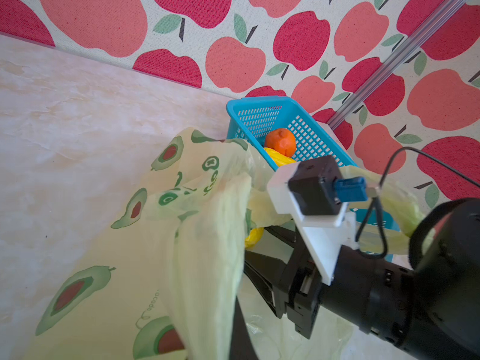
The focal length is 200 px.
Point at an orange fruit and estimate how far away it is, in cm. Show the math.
Location: (281, 141)
Endpoints: (268, 134), (296, 147)
Span in the image = sqrt((296 - 268)^2 + (147 - 134)^2) = 31 px
Actual span: about 6.4 cm
Distance = focal length * actual span / span in the image = 200 * 6.4 / 31 = 41.3 cm
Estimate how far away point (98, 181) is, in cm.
28.9
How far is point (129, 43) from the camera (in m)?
0.460
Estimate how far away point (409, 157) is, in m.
0.658
